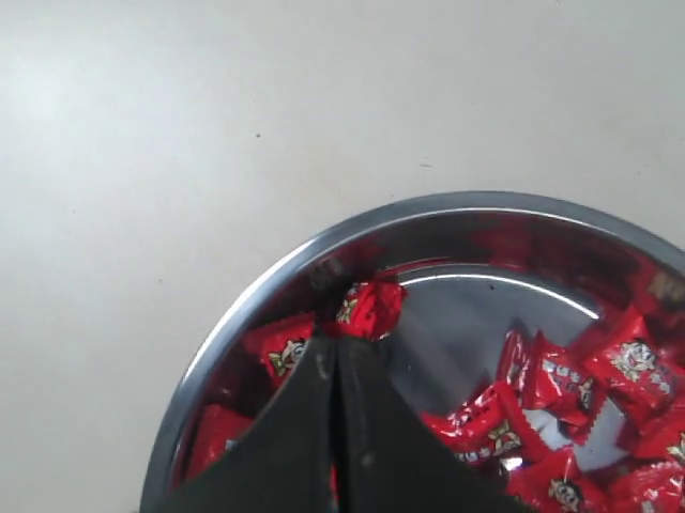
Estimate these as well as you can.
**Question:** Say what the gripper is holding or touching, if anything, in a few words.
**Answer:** Possibly a red wrapped item; unclear

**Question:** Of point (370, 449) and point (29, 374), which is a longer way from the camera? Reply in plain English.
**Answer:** I'd go with point (29, 374).

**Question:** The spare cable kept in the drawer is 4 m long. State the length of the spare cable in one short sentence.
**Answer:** The spare cable is 4 m long.

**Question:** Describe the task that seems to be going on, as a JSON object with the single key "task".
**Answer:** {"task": "picking up or placing red wrapped items in a metal bowl"}

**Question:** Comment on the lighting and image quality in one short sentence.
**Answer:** The image is a little soft, with bright light on the pale surface and a very dark gripper.

